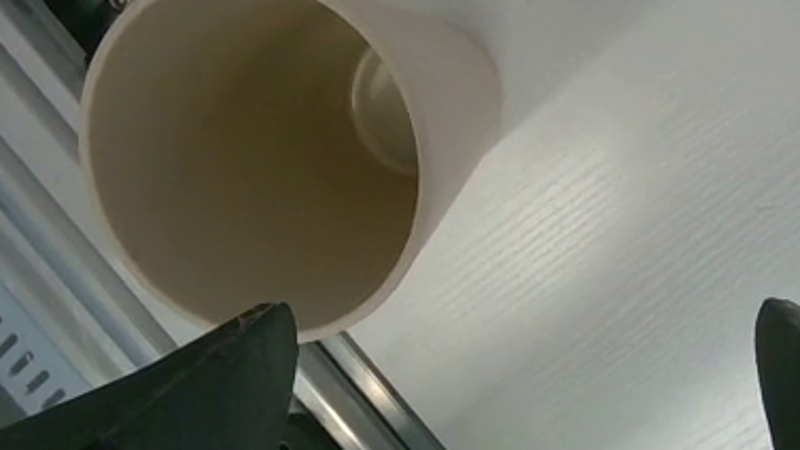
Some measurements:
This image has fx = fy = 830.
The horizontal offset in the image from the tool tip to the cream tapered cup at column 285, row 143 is 77 millimetres to the left.
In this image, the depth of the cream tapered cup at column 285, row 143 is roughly 266 millimetres.
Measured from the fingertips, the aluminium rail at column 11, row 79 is 296 millimetres away.
